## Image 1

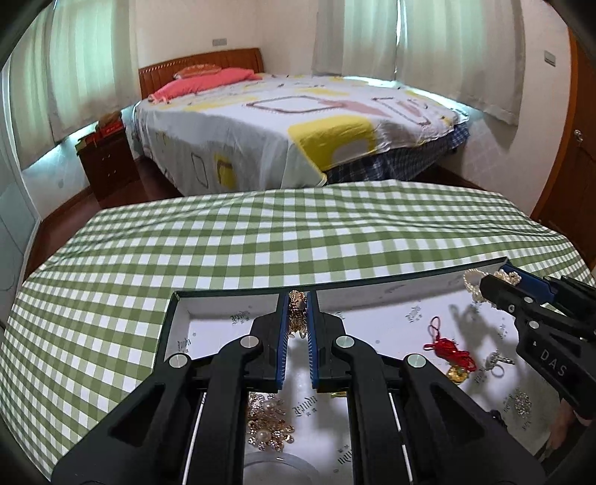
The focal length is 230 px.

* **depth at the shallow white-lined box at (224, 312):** 0.18 m.
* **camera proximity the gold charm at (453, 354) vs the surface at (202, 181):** The gold charm at (453, 354).
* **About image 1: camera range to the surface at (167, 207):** 0.35 m.
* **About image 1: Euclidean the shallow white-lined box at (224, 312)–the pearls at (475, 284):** 0.21 m.
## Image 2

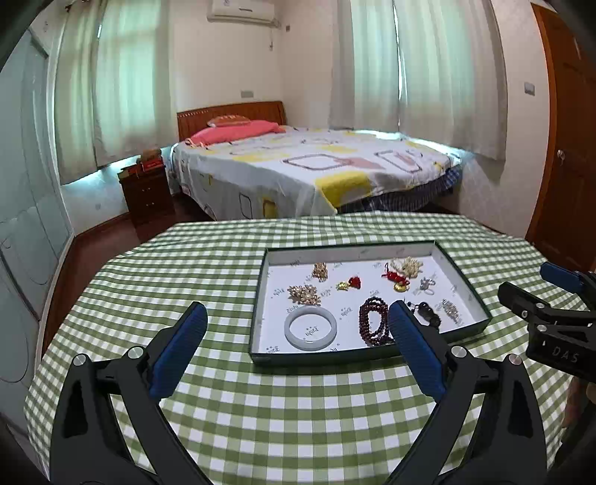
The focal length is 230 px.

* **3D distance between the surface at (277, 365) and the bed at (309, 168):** 0.64 m.
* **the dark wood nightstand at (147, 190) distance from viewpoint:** 1.72 m.
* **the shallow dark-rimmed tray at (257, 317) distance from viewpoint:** 0.29 m.
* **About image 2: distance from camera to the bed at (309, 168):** 0.75 m.
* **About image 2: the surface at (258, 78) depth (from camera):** 2.31 m.
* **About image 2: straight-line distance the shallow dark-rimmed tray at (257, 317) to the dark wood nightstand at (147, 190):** 2.02 m.
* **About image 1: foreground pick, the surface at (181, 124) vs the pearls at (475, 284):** The pearls at (475, 284).
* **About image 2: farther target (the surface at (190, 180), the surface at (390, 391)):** The surface at (190, 180).
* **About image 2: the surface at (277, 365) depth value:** 0.24 m.
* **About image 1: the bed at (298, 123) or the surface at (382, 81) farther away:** The surface at (382, 81).
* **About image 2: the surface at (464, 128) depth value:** 1.17 m.
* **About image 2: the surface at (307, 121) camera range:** 2.47 m.
